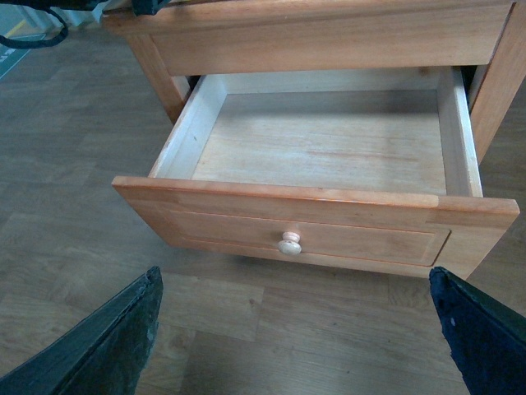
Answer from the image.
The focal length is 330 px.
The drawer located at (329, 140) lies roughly 38 centimetres from the fingertips.
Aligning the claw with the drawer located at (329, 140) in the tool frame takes 8 centimetres to the right and 8 centimetres down.
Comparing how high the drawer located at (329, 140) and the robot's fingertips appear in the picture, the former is higher.
